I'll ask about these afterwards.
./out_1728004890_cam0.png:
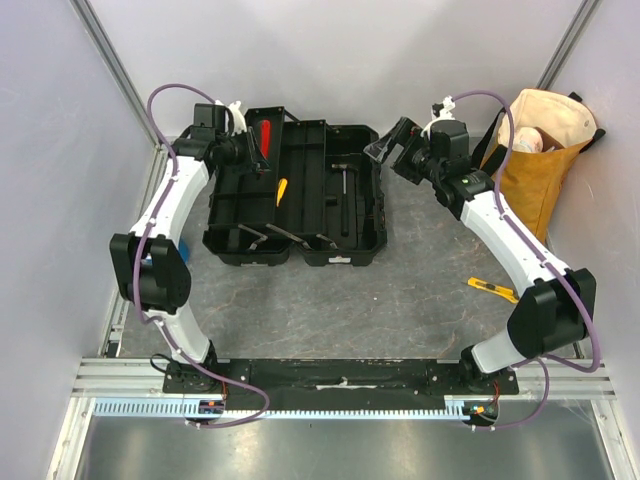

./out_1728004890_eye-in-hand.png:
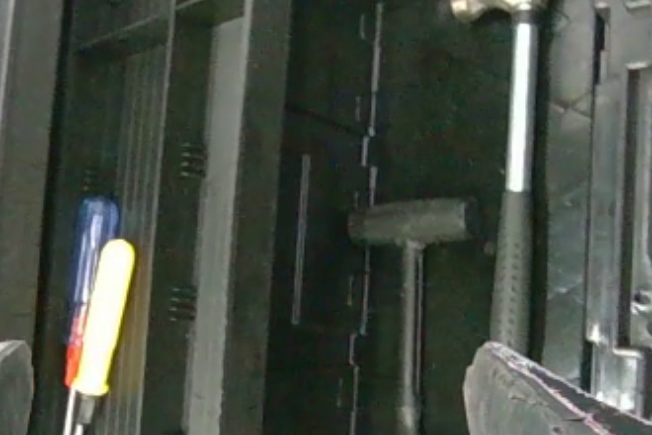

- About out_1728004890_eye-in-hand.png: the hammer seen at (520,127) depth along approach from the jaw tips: 8.4 in
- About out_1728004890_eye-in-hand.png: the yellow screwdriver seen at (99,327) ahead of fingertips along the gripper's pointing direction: 6.0 in
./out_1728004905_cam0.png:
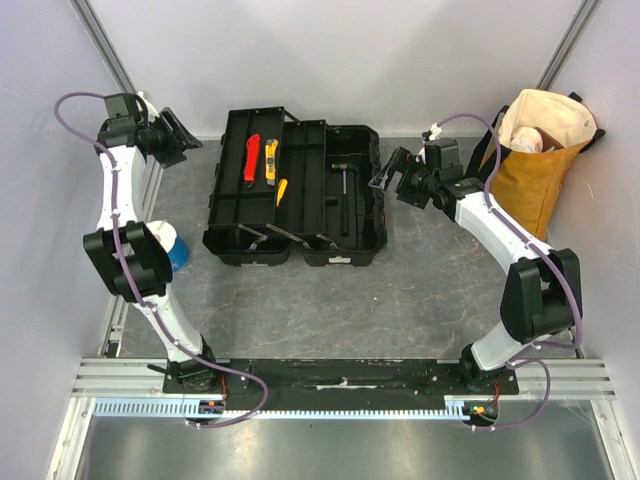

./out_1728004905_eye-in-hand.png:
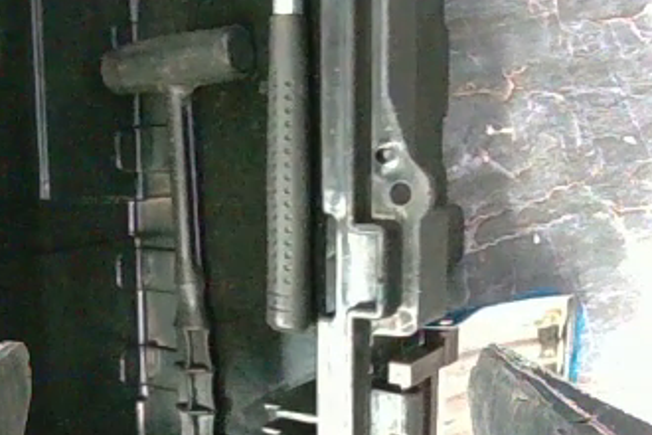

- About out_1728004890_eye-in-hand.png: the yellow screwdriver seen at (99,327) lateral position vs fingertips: left 3.1 in
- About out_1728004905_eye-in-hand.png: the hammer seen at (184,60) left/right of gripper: left
